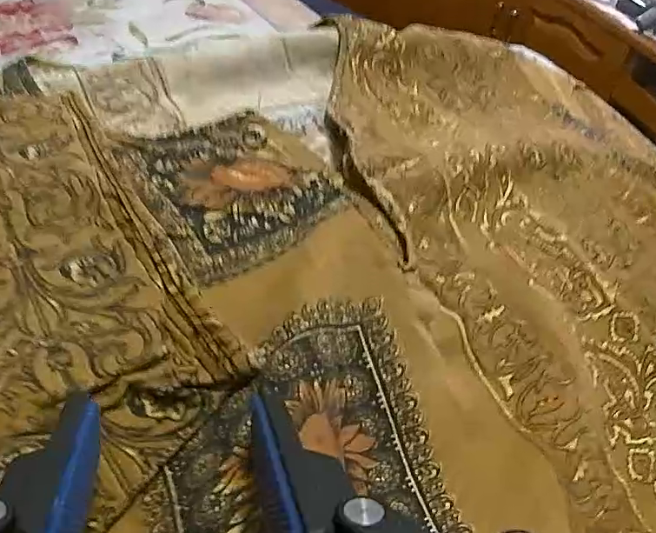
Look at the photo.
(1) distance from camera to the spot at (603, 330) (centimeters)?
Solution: The depth is 21.6 centimeters.
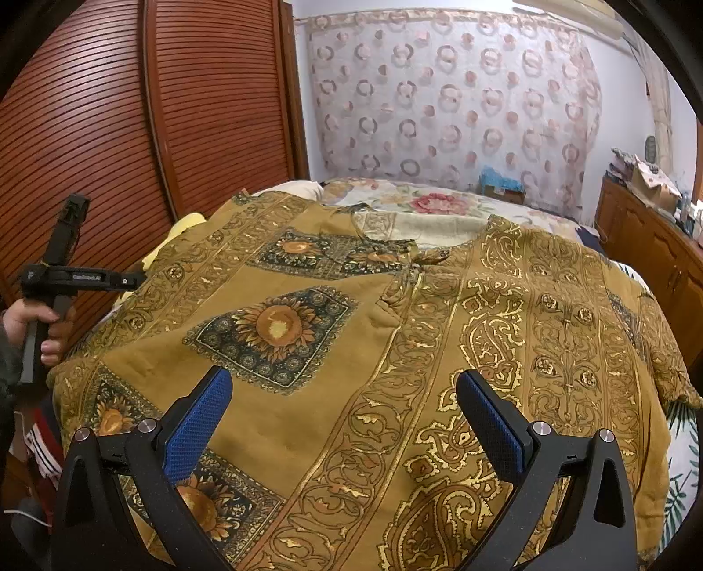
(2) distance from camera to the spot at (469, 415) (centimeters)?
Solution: The depth is 9.0 centimeters.
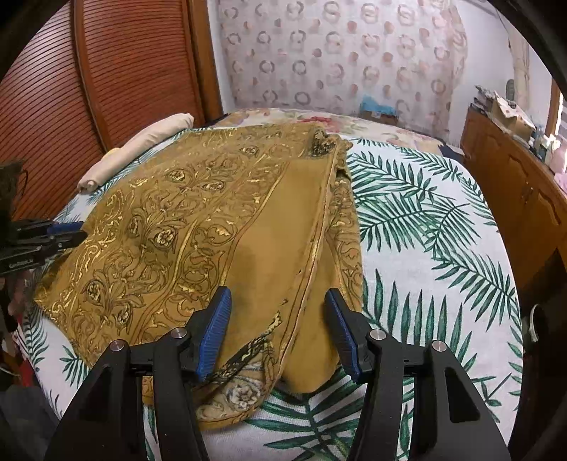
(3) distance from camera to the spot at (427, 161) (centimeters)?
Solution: The depth is 25.4 centimeters.
